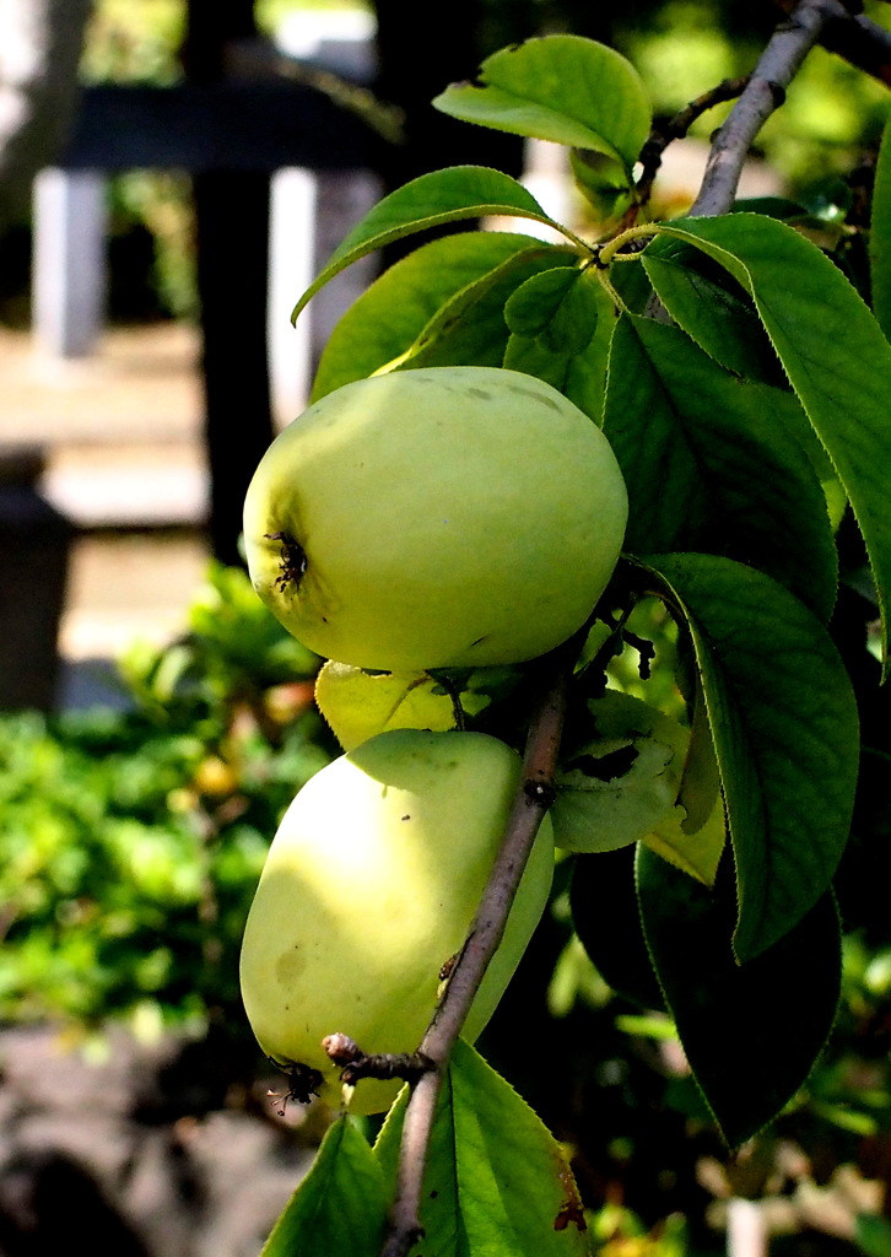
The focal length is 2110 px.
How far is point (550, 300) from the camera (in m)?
0.581
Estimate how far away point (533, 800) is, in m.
0.487
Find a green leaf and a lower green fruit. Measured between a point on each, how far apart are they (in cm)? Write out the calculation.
Green leaf: at (771, 735), depth ≈ 53.4 cm
Lower green fruit: at (384, 899), depth ≈ 48.9 cm
Offset in the image plane ≈ 10.3 cm
Depth offset = 53.4 - 48.9 = 4.5 cm
Total distance = √(offset in the image plane² + depth offset²) = √(10.3² + 4.5²) = 11.2 cm
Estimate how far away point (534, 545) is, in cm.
49.7
